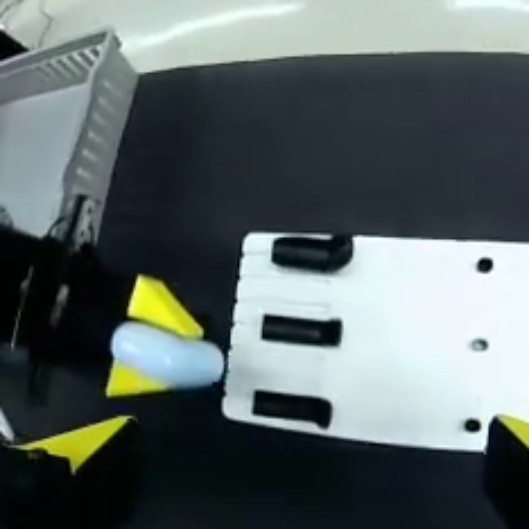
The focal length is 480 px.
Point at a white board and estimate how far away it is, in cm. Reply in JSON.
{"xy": [451, 342], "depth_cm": 34.4}
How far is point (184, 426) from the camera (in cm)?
38.3
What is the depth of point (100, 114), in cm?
43.8
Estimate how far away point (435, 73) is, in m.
0.405
